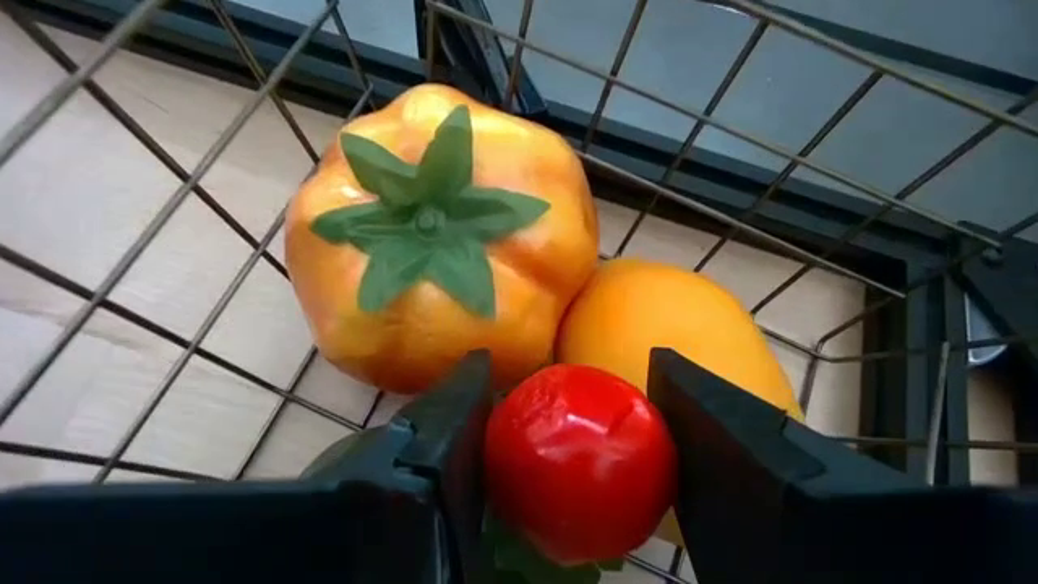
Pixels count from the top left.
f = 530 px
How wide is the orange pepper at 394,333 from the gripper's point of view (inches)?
Approx. 3 in.

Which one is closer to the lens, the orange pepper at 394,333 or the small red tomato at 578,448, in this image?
The small red tomato.

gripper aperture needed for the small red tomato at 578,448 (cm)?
Approx. 3 cm.

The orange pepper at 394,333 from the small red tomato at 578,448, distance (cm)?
Approx. 5 cm.

